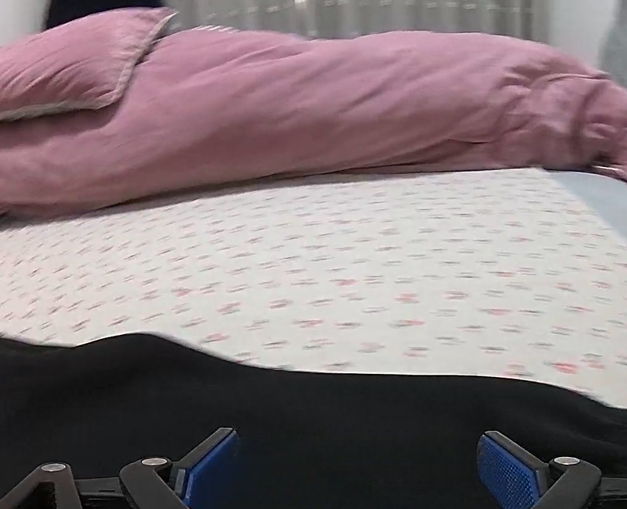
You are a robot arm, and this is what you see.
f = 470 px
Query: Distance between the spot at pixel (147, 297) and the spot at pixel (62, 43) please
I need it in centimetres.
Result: 56.8 centimetres
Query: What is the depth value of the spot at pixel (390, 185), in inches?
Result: 26.5 inches
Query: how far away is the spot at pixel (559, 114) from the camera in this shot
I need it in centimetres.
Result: 68.2 centimetres
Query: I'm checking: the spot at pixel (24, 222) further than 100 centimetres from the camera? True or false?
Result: false
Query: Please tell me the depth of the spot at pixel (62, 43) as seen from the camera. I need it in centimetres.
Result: 67.4 centimetres
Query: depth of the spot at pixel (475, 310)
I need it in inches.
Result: 14.1 inches
